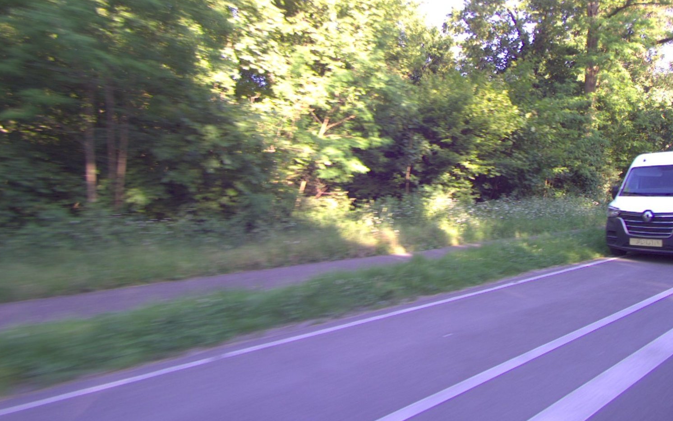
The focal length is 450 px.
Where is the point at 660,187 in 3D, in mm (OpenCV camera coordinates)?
(7081, -464, 9317)

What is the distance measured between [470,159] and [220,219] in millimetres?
8887

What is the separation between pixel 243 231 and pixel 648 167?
387 inches

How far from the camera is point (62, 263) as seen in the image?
7520 millimetres

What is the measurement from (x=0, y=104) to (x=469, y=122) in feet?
40.1

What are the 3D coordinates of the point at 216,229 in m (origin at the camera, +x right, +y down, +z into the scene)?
(-2.50, 0.36, 9.65)

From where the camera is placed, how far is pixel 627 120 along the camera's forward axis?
78.6 feet

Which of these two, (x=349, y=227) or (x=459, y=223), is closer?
(x=349, y=227)

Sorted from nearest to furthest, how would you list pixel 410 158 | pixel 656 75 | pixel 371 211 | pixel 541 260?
1. pixel 541 260
2. pixel 371 211
3. pixel 410 158
4. pixel 656 75

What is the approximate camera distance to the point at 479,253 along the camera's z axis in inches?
341

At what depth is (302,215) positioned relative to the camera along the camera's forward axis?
12.8 metres

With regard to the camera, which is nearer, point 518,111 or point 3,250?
point 3,250

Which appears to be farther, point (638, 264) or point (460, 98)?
point (460, 98)

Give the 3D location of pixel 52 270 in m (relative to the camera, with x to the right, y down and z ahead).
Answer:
(-4.37, 0.88, 7.28)

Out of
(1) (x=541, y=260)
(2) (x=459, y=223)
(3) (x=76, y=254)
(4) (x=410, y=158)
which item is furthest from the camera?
(4) (x=410, y=158)

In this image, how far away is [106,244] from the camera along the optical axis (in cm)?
862

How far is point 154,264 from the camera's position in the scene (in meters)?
7.95

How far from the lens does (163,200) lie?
34.8 feet

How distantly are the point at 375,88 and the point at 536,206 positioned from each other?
7963 millimetres

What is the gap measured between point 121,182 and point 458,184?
1117cm

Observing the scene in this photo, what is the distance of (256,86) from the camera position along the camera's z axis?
69.9 ft

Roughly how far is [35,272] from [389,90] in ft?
27.7

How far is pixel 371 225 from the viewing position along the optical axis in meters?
12.3
